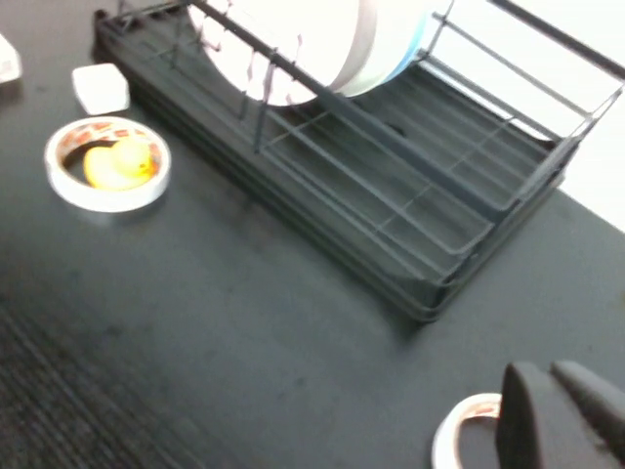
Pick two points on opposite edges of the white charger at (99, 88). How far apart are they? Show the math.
Real size ~ 4.5 cm
Endpoints: (75, 93), (127, 84)
Apparent size = sqrt((127 - 75)**2 + (93 - 84)**2) = 53 px
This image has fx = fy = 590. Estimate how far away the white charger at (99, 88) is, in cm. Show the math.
Depth = focal length * real size / apparent size = 590 * 4.5 / 53 = 50.1 cm
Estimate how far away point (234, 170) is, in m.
0.525
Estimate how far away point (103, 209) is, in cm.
46.3
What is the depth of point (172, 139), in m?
0.534
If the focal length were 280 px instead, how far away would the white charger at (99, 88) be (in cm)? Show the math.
Depth = focal length * real size / apparent size = 280 * 4.5 / 53 = 23.8 cm
